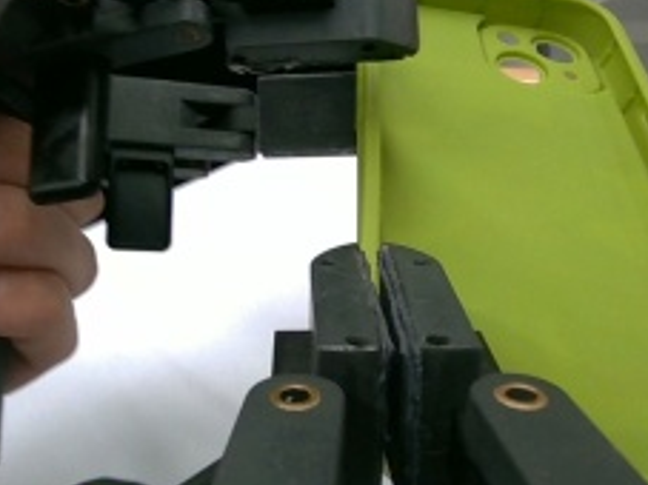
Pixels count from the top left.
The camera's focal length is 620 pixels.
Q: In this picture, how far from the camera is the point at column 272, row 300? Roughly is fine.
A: Around 31 cm.
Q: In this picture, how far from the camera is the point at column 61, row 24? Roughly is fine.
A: Around 12 cm.
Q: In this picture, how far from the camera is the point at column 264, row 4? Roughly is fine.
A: Around 13 cm.
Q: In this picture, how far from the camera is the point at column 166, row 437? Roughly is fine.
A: Around 24 cm.
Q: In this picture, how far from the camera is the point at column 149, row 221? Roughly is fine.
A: Around 18 cm.
